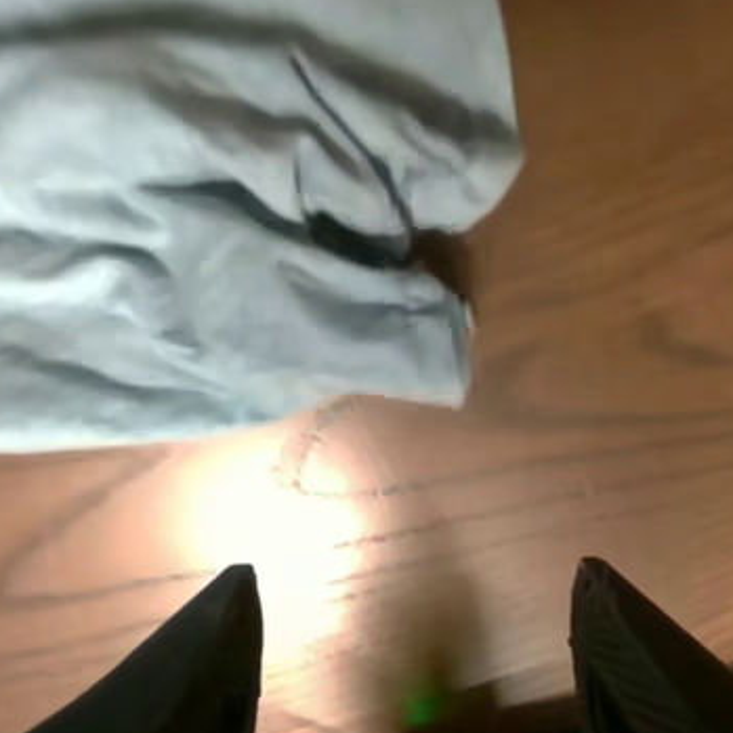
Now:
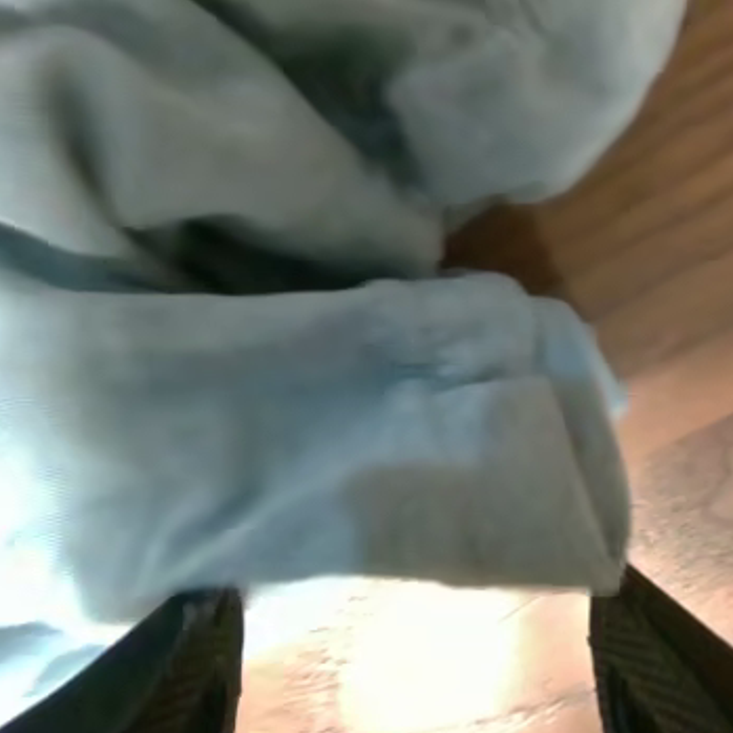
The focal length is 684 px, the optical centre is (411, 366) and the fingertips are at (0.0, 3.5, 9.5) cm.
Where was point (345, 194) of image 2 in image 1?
[378, 218]
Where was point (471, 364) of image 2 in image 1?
[420, 307]
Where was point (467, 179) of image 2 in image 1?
[425, 220]
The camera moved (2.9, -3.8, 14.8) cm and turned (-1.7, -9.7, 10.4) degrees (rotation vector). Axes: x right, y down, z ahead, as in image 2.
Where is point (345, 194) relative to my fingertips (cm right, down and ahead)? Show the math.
In image 1: (378, 218)
Lens distortion: small
Corrected for the turn = (378, 218) rotated by (1.7, 9.7, -10.4) degrees = (465, 194)
Parallax in x = 465 - 345 = 120 px
Pixels from centre = 465 - 411 = 54 px
Depth = (focal length * move right - pixels from centre * move ahead) / parallax = (684 * 2.9 - 54 * 14.8) / 120 = (1983.6 - 799.2) / 120 = 1184.4 / 120 = 9.9 cm
Right of the camera = (x - centre x) * depth / focal length = (345 - 411) * 9.9 / 684 = -1.0 cm
Down from the camera = (y - centre y) * depth / focal length = (194 - 366) * 9.9 / 684 = -2.5 cm
From the fingertips = (right, down, depth) - fingertips = (-1.0, -2.5, 9.9) - (0.0, 3.5, 9.5) = (-1.0, -6.0, 0.4) cm
Between the fingers? no
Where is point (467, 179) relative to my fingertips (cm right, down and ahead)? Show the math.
In image 1: (425, 220)
Lens distortion: small
Corrected for the turn = (425, 220) rotated by (1.7, 9.7, -10.4) degrees = (513, 186)
Parallax in x = 513 - 467 = 46 px
Pixels from centre = 513 - 411 = 102 px
Depth = (focal length * move right - pixels from centre * move ahead) / parallax = (684 * 2.9 - 102 * 14.8) / 46 = (1983.6 - 1509.6) / 46 = 474 / 46 = 10.3 cm
Right of the camera = (x - centre x) * depth / focal length = (467 - 411) * 10.3 / 684 = 0.8 cm
Down from the camera = (y - centre y) * depth / focal length = (179 - 366) * 10.3 / 684 = -2.8 cm
From the fingertips = (right, down, depth) - fingertips = (0.8, -2.8, 10.3) - (0.0, 3.5, 9.5) = (0.8, -6.3, 0.8) cm
Between the fingers? no
